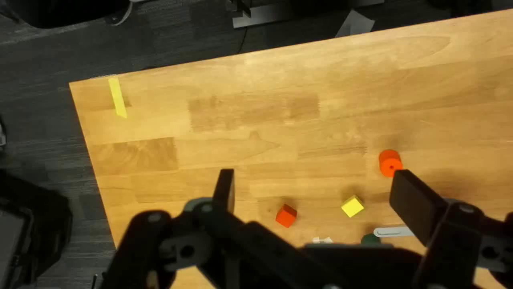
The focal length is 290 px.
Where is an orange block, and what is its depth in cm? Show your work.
Position in the image: (286, 216)
Endpoints: (281, 224), (292, 207)
Size in pixels = √((292 − 281)² + (224 − 207)²) = 20 px
True size ≈ 4.1 cm
Distance from the camera = focal length × true size / size in pixels = 290 × 4.1 / 20 = 59.5 cm
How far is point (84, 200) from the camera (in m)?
1.696
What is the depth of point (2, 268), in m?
1.343
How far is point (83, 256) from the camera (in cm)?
180.2
